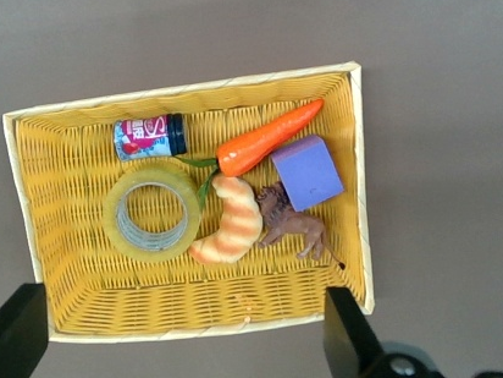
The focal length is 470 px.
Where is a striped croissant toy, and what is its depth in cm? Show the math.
Position in the image: (238, 233)
Edges: (217, 262), (245, 182)
Size in pixels = sqrt((245 - 217)**2 + (262 - 182)**2) = 85 px
Real size ~ 10.2 cm
Distance from the camera = focal length * real size / size in pixels = 470 * 10.2 / 85 = 56.4 cm
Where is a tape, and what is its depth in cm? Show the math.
Position in the image: (149, 246)
Edges: (103, 212), (200, 212)
Size in pixels = 200 - 103 = 97 px
Real size ~ 11.2 cm
Distance from the camera = focal length * real size / size in pixels = 470 * 11.2 / 97 = 54.3 cm
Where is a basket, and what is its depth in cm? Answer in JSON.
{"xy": [105, 295], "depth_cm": 60.4}
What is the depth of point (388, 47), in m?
0.561
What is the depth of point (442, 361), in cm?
62.0
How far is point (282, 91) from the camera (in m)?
0.534
